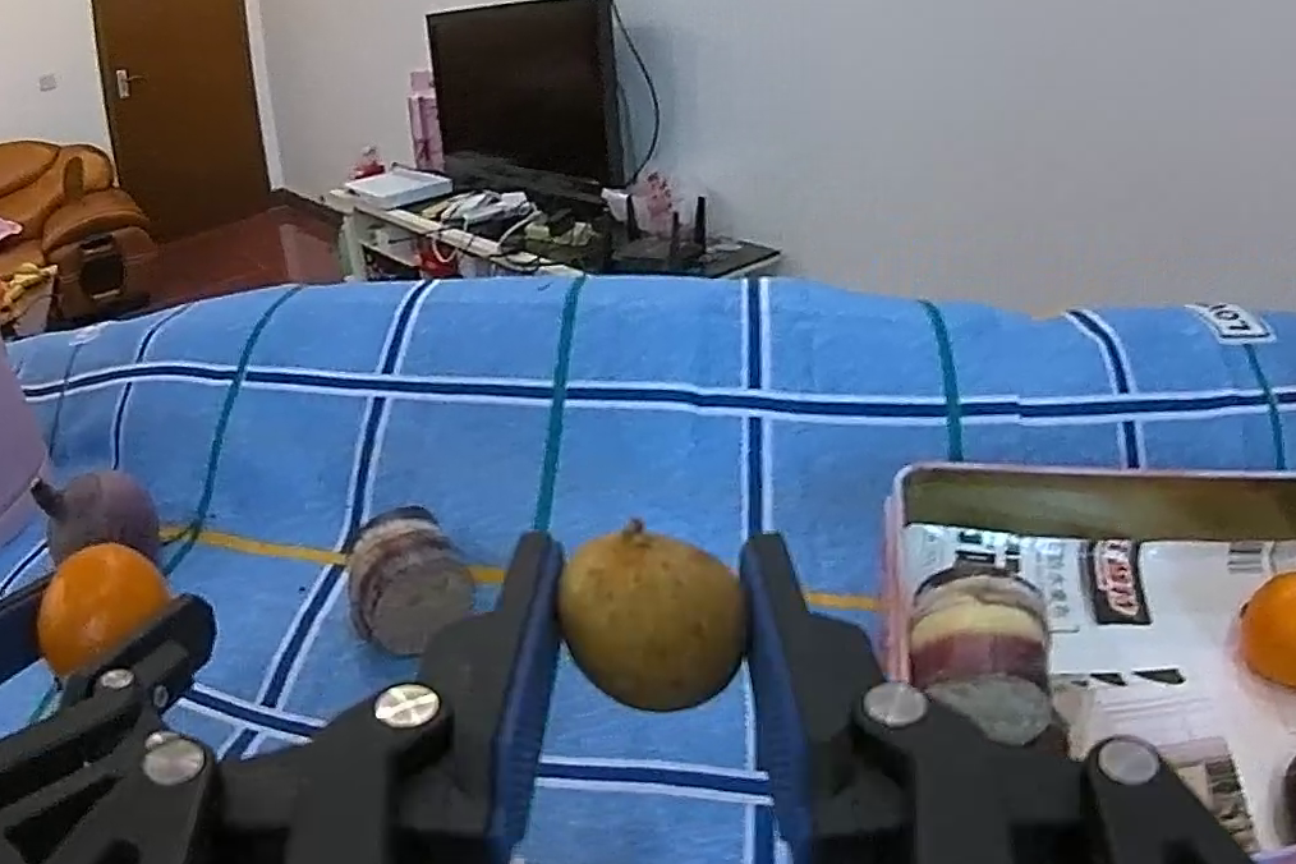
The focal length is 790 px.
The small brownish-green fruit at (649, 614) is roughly three centimetres across.
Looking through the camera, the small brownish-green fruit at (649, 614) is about ten centimetres away.
